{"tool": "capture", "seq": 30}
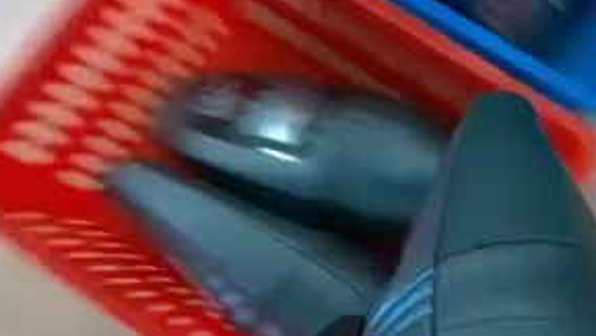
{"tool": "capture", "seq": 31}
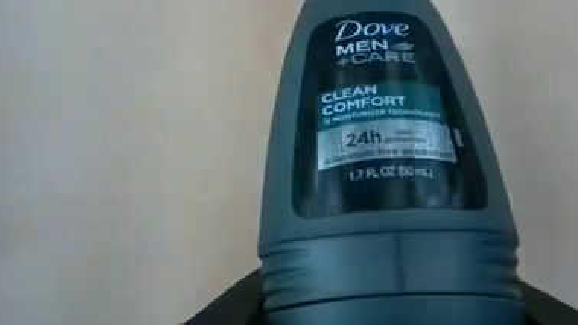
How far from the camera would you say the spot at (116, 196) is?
Roughly 15.5 centimetres.
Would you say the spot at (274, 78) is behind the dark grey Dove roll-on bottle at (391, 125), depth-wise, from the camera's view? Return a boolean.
True
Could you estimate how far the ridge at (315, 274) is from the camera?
Roughly 7.4 centimetres.
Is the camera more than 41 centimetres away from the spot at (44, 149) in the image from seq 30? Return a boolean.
False
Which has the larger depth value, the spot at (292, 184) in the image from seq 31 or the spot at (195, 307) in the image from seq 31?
The spot at (195, 307) in the image from seq 31.
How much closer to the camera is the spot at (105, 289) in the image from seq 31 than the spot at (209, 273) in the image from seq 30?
5.8 centimetres.
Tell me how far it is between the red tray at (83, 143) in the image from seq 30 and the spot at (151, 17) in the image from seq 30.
Roughly 4.6 centimetres.
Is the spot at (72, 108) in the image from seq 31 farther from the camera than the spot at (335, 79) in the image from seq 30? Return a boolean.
False
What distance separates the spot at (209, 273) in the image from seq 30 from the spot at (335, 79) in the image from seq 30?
Roughly 8.4 centimetres.
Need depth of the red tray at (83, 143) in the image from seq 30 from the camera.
Roughly 23.1 centimetres.
